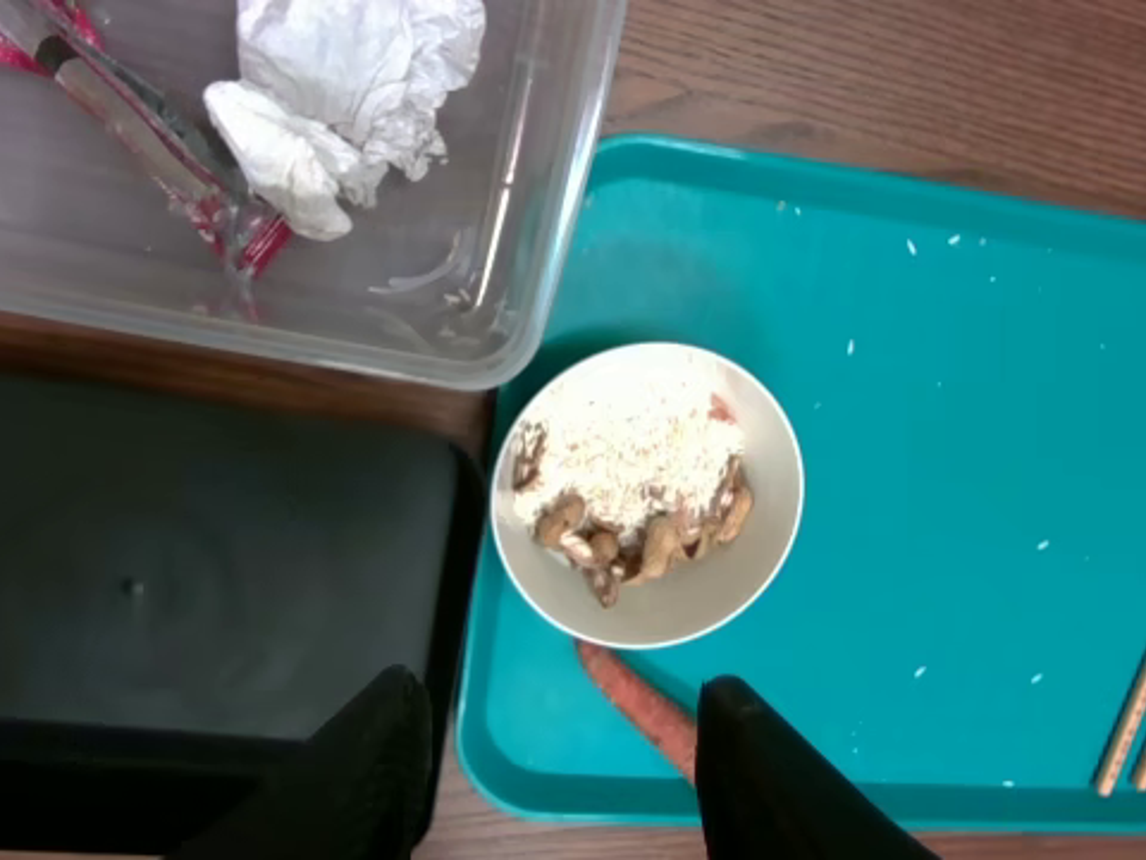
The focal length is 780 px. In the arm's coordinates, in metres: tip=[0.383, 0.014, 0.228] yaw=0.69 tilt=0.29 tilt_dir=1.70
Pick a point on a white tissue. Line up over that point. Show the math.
White tissue: pixel (354, 63)
Spot straight below the gripper: (475, 398)
Gap right in the image ≈ -0.040 m
Gap up in the image ≈ 0.118 m
Image right, in the arm's axes = (cos(yaw), sin(yaw)) = (cos(0.69), sin(0.69)) = (0.771, 0.637)
Image up, in the arm's axes = (-sin(yaw), cos(yaw)) = (-0.637, 0.771)
Move = gap right × image right + gap up × image up = -0.040 × (0.771, 0.637) + 0.118 × (-0.637, 0.771) = (-0.106, 0.065) m
Goal = tip + move = (0.383, 0.014) + (-0.106, 0.065) = (0.277, 0.079) m
Distance to move = √((-0.106)² + 0.065²) = 0.124 m
Lined up before the move (within 0.02 m)? 0.124 ≥ 0.02, so no
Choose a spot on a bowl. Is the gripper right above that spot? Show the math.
Bowl: pixel (676, 607)
Spot straight below the gripper: (475, 398)
Gap right in the image ≈ 0.079 m
Gap up in the image ≈ -0.082 m
Image right, in the arm's axes = (cos(yaw), sin(yaw)) = (cos(0.69), sin(0.69)) = (0.771, 0.637)
Image up, in the arm's axes = (-sin(yaw), cos(yaw)) = (-0.637, 0.771)
Move = gap right × image right + gap up × image up = 0.079 × (0.771, 0.637) + (-0.082) × (-0.637, 0.771) = (0.113, -0.013) m
Goal = tip + move = (0.383, 0.014) + (0.113, -0.013) = (0.496, 0.001) m
Distance to move = √(0.113² + (-0.013)²) = 0.114 m
Lined up (within 0.02 m)? 0.114 ≥ 0.02, so no
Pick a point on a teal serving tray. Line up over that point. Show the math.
Teal serving tray: pixel (1006, 347)
Spot straight below the gripper: (475, 398)
Gap right in the image ≈ 0.239 m
Gap up in the image ≈ 0.021 m
Image right, in the arm's axes = (cos(yaw), sin(yaw)) = (cos(0.69), sin(0.69)) = (0.771, 0.637)
Image up, in the arm's axes = (-sin(yaw), cos(yaw)) = (-0.637, 0.771)
Move = gap right × image right + gap up × image up = 0.239 × (0.771, 0.637) + 0.021 × (-0.637, 0.771) = (0.171, 0.168) m
Goal = tip + move = (0.383, 0.014) + (0.171, 0.168) = (0.554, 0.182) m
Distance to move = √(0.171² + 0.168²) = 0.240 m
Lined up before the move (within 0.02 m)? 0.240 ≥ 0.02, so no
